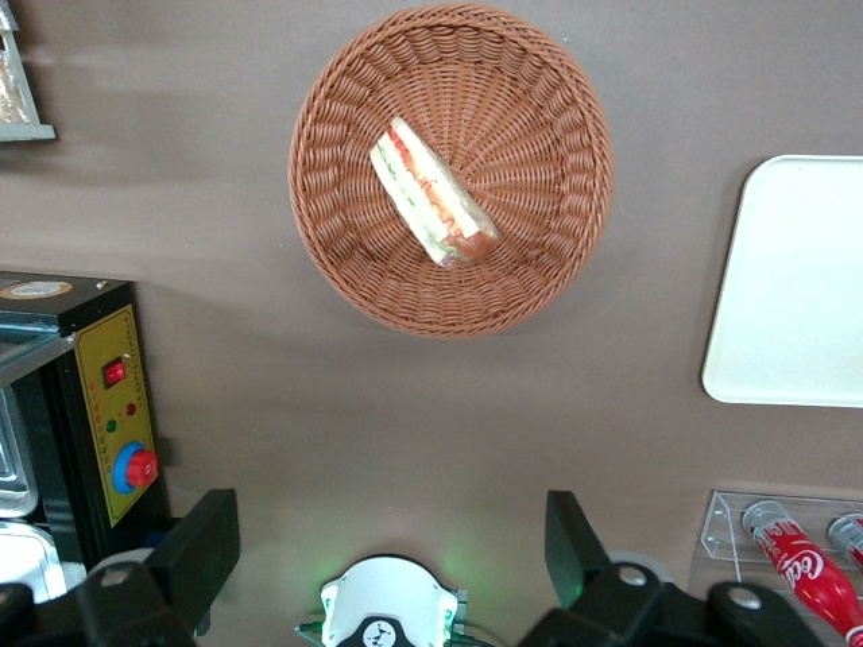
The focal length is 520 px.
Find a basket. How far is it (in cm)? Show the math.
Location: (483, 86)
Opposite edges: (289, 170), (611, 170)
Size in pixels = 611 − 289 = 322 px
Physical size ≈ 29.0 cm
Distance from the camera = focal length × physical size ÷ size in pixels = 520 × 29.0 ÷ 322 = 46.8 cm
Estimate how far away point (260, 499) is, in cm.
68.4
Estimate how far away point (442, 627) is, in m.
0.66
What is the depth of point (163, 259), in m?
0.57
